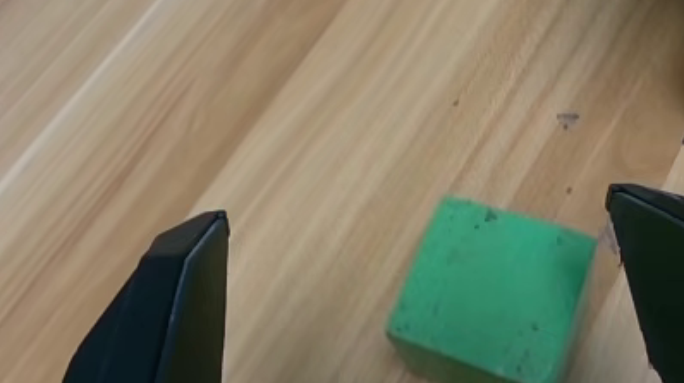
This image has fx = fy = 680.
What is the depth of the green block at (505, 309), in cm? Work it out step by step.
True size ≈ 4.2 cm
Edges: (409, 277), (572, 331)
Size in the image = √((572 - 409)² + (331 - 277)²) = 172 px
Distance from the camera = focal length × true size / size in the image = 680 × 4.2 / 172 = 16.6 cm
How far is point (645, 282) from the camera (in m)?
0.114
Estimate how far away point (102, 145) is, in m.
0.282
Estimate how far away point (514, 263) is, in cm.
17.2
